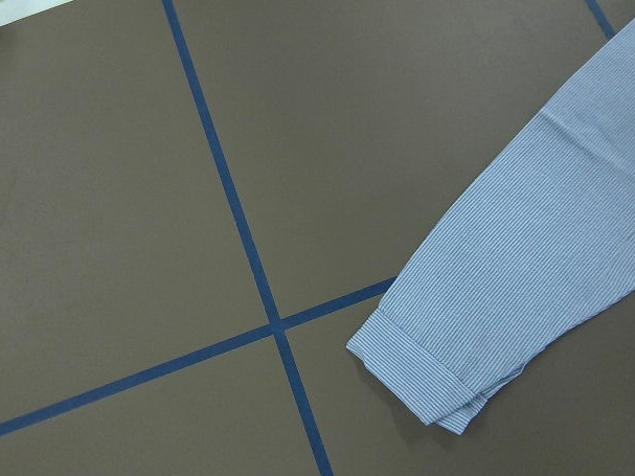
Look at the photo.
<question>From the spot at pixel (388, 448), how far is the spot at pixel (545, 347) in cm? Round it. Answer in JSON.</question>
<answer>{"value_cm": 15}</answer>
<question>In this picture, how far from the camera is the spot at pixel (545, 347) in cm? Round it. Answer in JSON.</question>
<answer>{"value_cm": 40}</answer>
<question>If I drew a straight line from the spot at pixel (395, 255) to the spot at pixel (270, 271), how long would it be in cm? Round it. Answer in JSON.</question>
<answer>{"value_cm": 11}</answer>
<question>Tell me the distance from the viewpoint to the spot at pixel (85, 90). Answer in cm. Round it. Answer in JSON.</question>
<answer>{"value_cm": 49}</answer>
